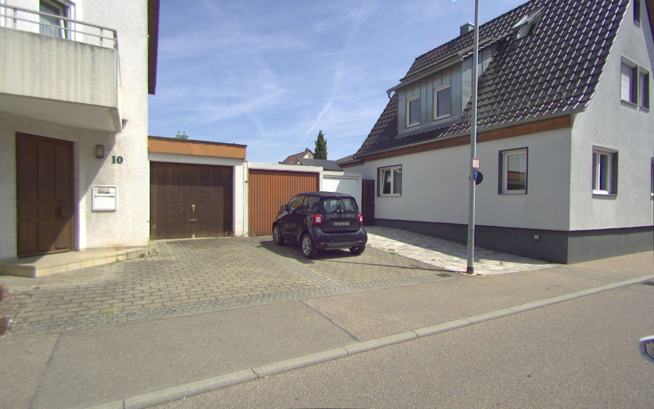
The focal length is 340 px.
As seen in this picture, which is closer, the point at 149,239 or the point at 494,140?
the point at 149,239

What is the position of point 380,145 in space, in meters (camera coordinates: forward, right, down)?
(15.45, 2.34, -2.72)

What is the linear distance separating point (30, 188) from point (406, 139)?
12047 mm

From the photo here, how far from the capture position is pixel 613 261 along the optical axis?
30.3 feet

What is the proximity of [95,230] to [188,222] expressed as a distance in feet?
11.3

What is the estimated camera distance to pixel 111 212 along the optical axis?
282 inches

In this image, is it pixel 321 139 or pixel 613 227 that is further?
pixel 321 139

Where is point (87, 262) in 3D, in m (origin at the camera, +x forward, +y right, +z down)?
(6.19, -4.47, 0.99)

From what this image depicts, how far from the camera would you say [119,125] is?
7.26m

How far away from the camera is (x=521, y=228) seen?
10.1 m

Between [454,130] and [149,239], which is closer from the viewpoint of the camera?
[149,239]

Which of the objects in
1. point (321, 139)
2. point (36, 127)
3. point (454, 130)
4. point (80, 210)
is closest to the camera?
point (36, 127)

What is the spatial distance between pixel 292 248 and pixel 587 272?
697cm

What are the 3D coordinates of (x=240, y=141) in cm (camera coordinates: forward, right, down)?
(1084, -287, -203)

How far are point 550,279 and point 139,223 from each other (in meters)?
8.79

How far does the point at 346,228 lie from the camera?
27.6 feet

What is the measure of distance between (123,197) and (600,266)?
11.6 m

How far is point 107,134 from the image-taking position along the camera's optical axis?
23.4 feet

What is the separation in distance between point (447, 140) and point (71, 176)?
11.1 m

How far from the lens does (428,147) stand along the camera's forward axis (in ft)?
43.1

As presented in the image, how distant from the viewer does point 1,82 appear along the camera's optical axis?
4.55m

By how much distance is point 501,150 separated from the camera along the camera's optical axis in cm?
1067

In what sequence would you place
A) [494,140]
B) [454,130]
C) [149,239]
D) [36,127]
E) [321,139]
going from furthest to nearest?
[321,139], [454,130], [494,140], [149,239], [36,127]
